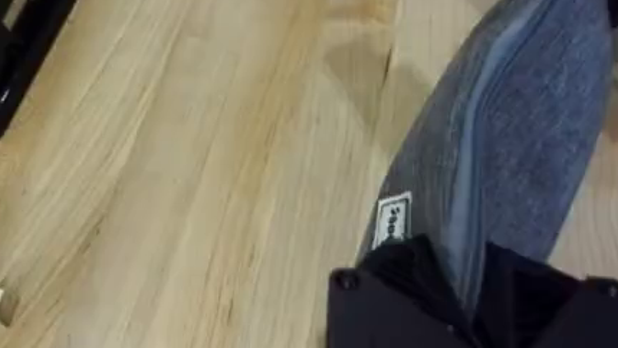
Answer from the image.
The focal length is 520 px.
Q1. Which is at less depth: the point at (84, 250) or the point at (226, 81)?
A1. The point at (84, 250).

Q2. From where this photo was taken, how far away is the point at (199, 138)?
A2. 30.8 cm.

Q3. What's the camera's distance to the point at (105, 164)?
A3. 30.3 cm.

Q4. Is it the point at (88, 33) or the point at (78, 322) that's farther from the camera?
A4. The point at (88, 33).

